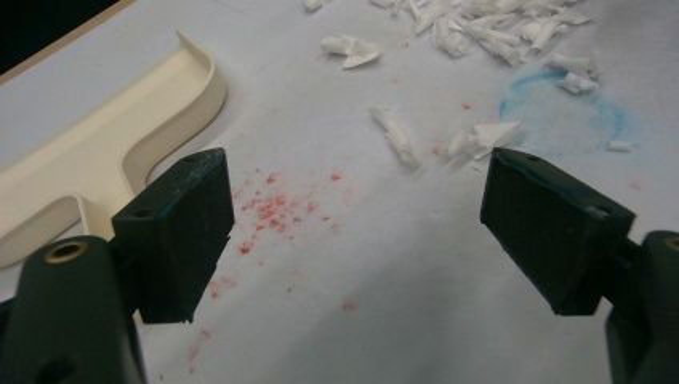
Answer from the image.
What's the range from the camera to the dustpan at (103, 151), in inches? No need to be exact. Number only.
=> 8
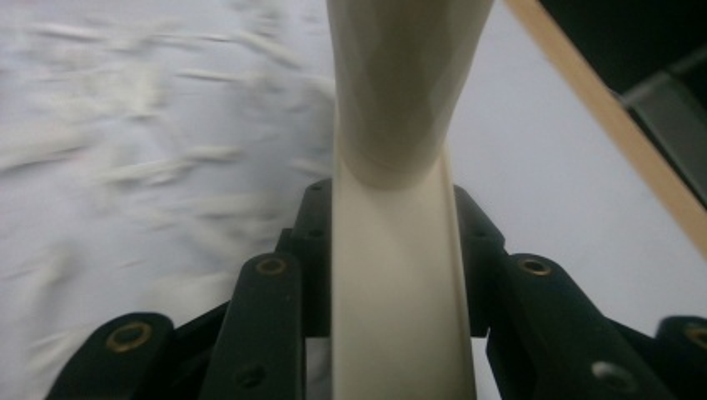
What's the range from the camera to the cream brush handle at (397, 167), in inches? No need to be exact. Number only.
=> 3
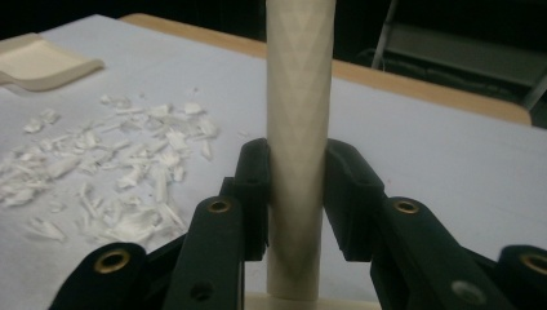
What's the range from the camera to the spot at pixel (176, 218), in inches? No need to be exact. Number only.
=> 9
